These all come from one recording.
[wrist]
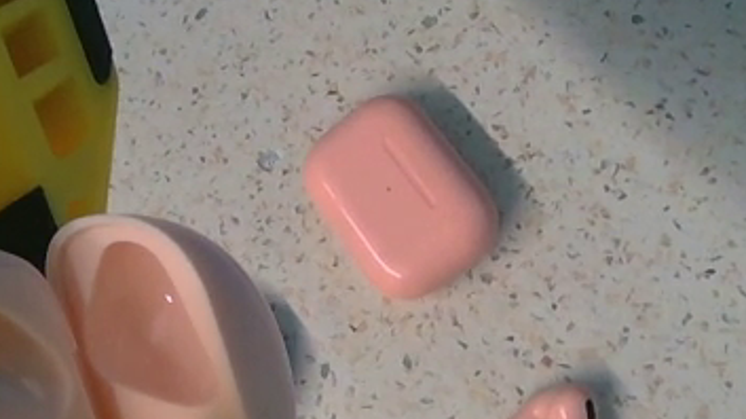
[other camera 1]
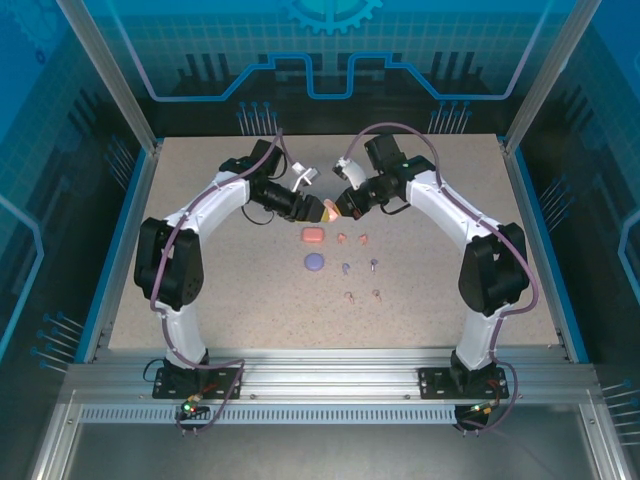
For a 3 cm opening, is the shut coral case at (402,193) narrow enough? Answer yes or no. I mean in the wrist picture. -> No
